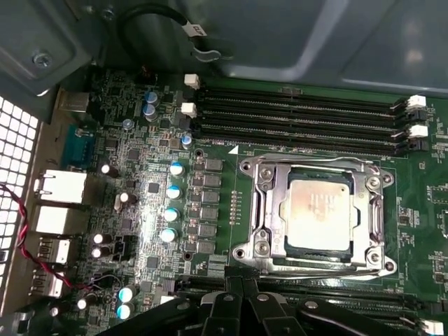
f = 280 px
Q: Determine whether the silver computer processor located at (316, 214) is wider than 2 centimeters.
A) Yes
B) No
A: A
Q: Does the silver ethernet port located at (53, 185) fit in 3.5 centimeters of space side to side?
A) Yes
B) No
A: A
